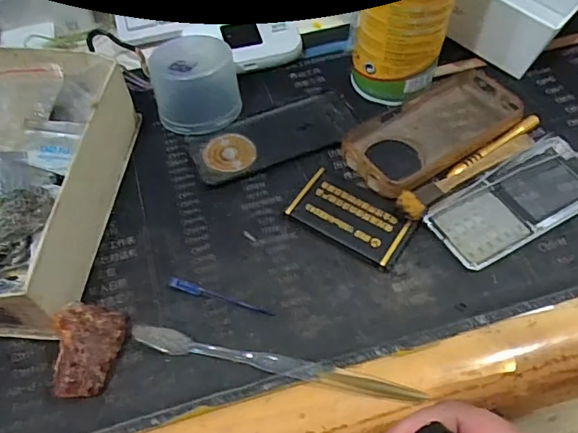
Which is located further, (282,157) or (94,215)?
(282,157)

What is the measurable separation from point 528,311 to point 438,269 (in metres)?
0.057

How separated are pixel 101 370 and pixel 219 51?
23.7 centimetres

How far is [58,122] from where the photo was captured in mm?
363

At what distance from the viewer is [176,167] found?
0.376 metres

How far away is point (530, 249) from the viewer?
34.1cm

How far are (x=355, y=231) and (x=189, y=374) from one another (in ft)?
0.443

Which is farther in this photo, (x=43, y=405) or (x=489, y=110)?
(x=489, y=110)

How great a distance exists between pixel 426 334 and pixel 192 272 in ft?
0.482

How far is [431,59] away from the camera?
38.5cm

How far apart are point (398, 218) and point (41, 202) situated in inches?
8.84

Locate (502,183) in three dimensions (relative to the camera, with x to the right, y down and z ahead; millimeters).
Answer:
(148, -23, 367)

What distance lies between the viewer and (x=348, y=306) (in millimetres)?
316

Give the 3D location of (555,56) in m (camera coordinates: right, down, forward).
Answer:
(0.225, -0.136, 0.447)

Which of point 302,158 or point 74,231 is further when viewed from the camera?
point 302,158

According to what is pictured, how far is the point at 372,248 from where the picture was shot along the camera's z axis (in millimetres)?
332

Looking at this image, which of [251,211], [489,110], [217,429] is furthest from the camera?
[489,110]

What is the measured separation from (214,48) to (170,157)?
8.7 centimetres

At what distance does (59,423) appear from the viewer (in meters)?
0.278

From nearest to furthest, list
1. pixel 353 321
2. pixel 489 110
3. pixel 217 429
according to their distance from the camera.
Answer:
1. pixel 217 429
2. pixel 353 321
3. pixel 489 110

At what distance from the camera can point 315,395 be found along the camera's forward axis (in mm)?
289

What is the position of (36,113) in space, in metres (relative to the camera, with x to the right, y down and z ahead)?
(-0.177, -0.072, 0.356)

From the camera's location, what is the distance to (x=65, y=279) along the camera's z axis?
0.296 metres
